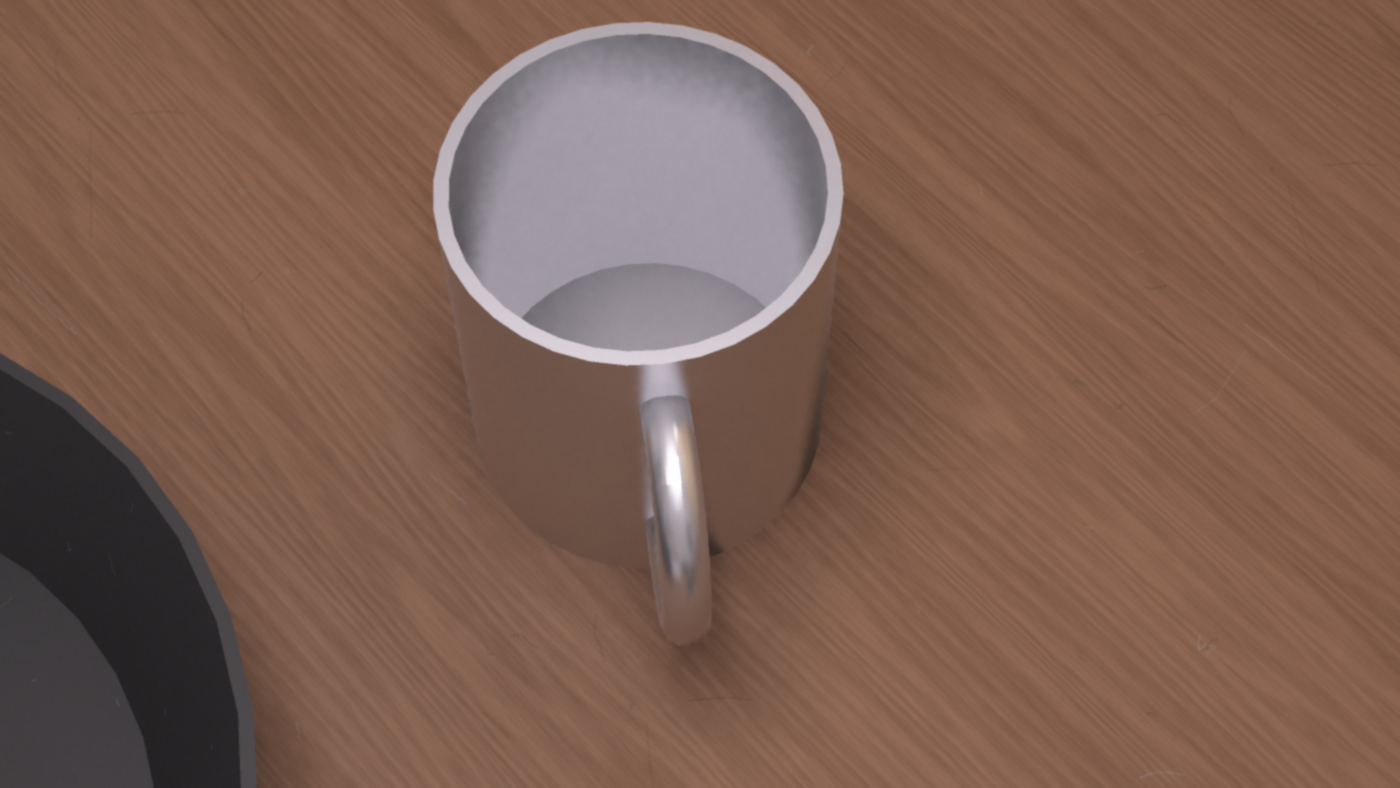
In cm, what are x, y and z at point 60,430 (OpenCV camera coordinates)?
(-13.4, 0.8, 48.6)

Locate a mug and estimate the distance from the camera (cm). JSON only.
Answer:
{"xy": [643, 251], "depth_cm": 54.5}

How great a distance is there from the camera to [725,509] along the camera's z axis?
50.0 cm

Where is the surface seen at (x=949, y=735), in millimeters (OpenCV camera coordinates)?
(53, 73, 498)

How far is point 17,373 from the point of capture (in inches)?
19.18

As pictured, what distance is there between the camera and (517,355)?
44.7cm

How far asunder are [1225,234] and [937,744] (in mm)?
149

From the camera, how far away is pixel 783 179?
0.492m

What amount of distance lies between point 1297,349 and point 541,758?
20.0cm

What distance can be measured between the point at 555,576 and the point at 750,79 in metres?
0.120

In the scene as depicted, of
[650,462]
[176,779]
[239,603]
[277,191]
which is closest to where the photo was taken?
[650,462]

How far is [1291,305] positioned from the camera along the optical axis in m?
0.549

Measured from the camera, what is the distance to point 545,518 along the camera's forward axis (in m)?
0.509

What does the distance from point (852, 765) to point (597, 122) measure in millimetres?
148

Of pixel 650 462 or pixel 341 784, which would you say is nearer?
pixel 650 462

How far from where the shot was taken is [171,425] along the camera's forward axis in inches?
21.03

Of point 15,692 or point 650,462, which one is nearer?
point 650,462

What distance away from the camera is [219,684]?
45.9cm
